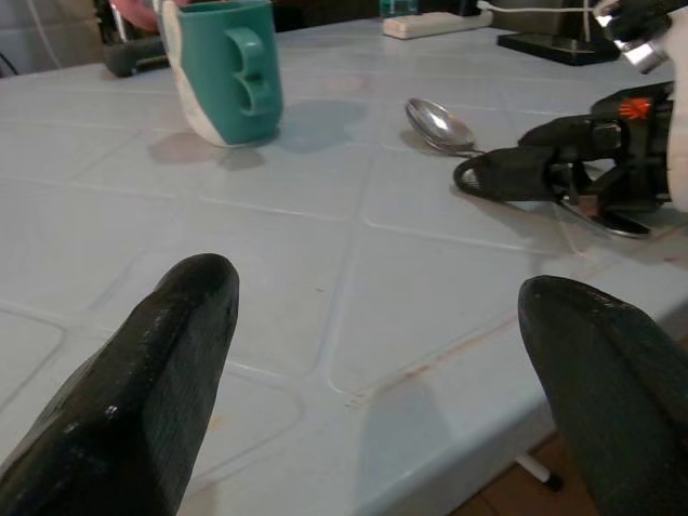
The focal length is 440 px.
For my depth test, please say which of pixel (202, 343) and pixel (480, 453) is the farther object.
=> Pixel (480, 453) lies farther out.
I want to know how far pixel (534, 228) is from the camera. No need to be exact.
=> 23 cm, roughly.
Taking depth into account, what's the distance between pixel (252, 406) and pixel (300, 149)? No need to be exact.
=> My estimate is 22 cm.
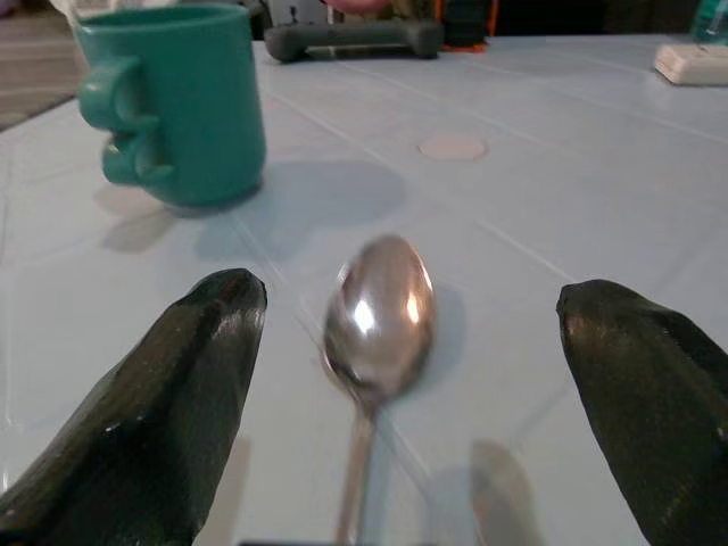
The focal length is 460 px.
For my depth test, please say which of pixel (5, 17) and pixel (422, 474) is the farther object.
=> Pixel (5, 17) lies farther out.
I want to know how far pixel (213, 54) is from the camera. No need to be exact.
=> 20 cm, roughly.
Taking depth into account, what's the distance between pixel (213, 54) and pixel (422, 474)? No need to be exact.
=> My estimate is 19 cm.
